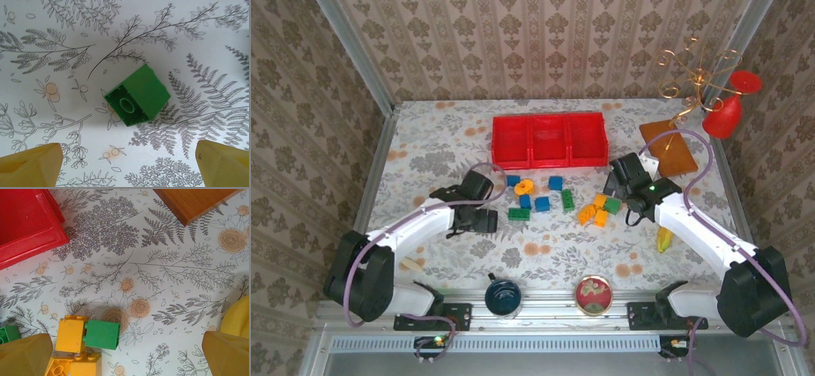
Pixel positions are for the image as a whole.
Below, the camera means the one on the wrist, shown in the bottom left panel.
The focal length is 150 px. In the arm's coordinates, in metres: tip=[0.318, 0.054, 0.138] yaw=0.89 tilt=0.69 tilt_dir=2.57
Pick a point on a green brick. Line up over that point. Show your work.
Green brick: pixel (102, 334)
Spot straight below the gripper: (134, 329)
Gap right in the picture: about -0.038 m
Gap up in the picture: about -0.004 m
Picture right, in the arm's axes = (cos(yaw), sin(yaw)) = (cos(0.89), sin(0.89)) = (0.629, 0.777)
Picture up, in the arm's axes = (-sin(yaw), cos(yaw)) = (-0.777, 0.629)
Move = gap right * picture right + gap up * picture up = -0.038 * (0.629, 0.777) + (-0.004) * (-0.777, 0.629) = (-0.021, -0.032) m
Goal = tip + move = (0.318, 0.054) + (-0.021, -0.032) = (0.297, 0.022) m
Length of the move = sqrt((-0.021)^2 + (-0.032)^2) = 0.038 m
Already lined up (within 0.02 m)? 0.038 >= 0.02, so no
